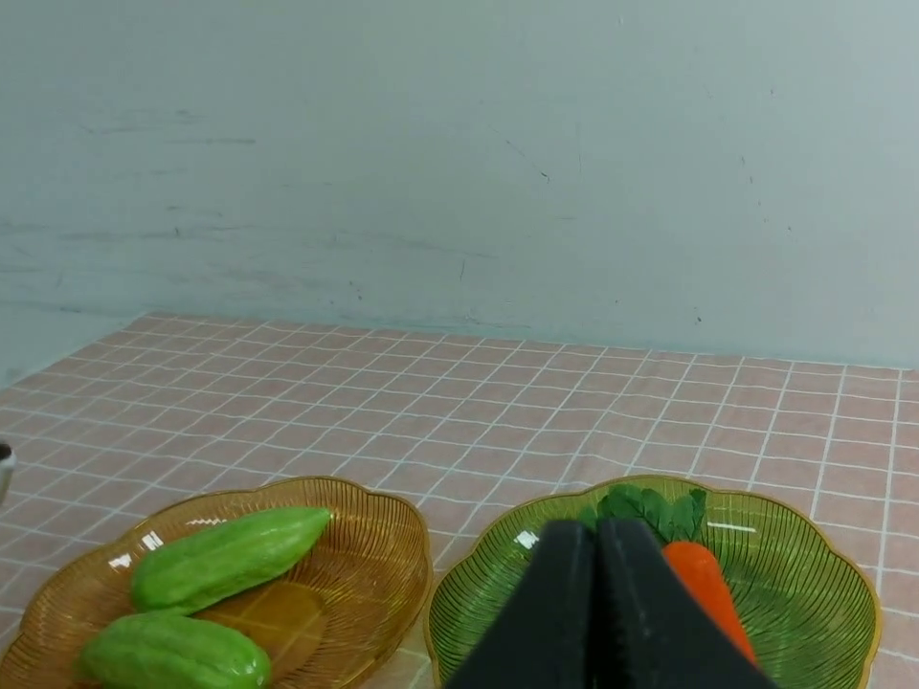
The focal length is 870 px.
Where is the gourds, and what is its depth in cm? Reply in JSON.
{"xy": [174, 653], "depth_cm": 46.6}
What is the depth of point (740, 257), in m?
0.814
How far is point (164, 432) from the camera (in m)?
0.836
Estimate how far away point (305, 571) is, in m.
0.593
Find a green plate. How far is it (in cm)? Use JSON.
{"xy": [795, 583], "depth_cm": 52.1}
